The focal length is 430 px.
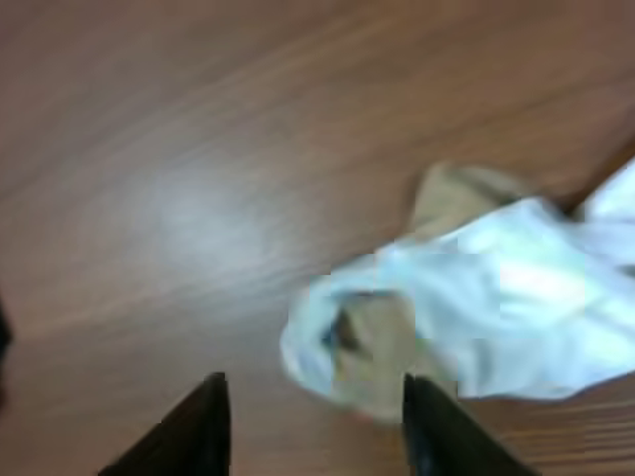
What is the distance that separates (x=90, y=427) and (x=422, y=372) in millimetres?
299

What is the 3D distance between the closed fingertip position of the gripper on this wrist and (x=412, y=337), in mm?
188

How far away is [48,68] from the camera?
0.399m

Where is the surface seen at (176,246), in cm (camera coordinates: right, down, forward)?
(-11.1, 0.7, 34.3)

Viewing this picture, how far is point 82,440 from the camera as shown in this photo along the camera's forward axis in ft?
1.255

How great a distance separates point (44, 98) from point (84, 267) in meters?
0.165

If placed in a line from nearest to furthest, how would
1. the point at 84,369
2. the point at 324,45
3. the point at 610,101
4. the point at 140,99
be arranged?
the point at 610,101 → the point at 324,45 → the point at 140,99 → the point at 84,369

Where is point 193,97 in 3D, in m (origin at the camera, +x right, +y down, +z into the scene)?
(-0.096, -0.110, 0.336)

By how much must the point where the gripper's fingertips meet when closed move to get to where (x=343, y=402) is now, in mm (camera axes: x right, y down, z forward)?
(16, 77, 196)

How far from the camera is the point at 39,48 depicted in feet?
1.325

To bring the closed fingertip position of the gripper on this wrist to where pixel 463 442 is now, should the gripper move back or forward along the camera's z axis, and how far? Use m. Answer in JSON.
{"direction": "back", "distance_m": 0.032}

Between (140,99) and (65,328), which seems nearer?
(140,99)

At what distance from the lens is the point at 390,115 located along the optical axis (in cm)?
27.8

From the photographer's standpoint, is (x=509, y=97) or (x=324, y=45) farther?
(x=324, y=45)

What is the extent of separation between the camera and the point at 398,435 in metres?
0.276

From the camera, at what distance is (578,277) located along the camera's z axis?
23.7cm

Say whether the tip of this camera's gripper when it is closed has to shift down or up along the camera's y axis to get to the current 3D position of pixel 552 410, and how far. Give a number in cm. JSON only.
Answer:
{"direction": "down", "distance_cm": 6.5}

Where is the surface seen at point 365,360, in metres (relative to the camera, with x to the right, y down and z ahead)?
(0.032, 0.081, 0.284)

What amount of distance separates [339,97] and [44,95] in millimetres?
293

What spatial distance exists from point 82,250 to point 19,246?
85 millimetres

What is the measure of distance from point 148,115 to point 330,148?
0.164 metres

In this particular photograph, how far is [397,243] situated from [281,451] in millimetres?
172

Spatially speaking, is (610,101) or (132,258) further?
(132,258)

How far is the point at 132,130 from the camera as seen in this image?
0.360m

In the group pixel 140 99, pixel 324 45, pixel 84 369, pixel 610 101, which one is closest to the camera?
pixel 610 101

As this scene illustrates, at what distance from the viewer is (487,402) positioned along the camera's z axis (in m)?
0.256

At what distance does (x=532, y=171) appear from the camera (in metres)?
0.246
